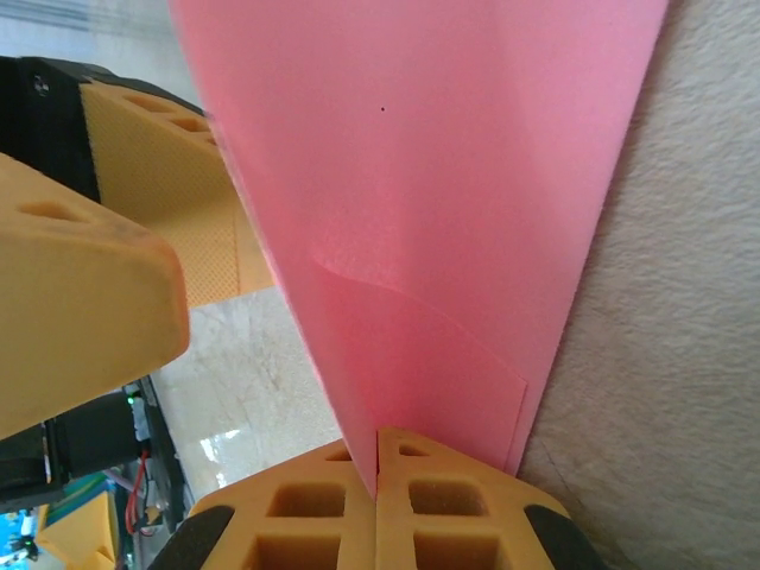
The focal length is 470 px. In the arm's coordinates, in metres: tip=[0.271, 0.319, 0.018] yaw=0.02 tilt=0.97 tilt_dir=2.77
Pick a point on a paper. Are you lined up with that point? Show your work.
Paper: pixel (423, 147)
Going straight down, the gripper lands at: (410, 440)
Gap right in the image ≈ 0.010 m
Gap up in the image ≈ 0.059 m
Image right, in the arm's axes = (cos(yaw), sin(yaw)) = (cos(0.02), sin(0.02)) = (1.000, 0.020)
Image up, in the arm's axes = (-sin(yaw), cos(yaw)) = (-0.020, 1.000)
Move = gap right × image right + gap up × image up = 0.010 × (1.000, 0.020) + 0.059 × (-0.020, 1.000) = (0.009, 0.059) m
Goal = tip + move = (0.271, 0.319) + (0.009, 0.059) = (0.280, 0.378) m
Length of the move = √(0.009² + 0.059²) = 0.060 m
Lined up (within 0.02 m)? 0.060 ≥ 0.02, so no
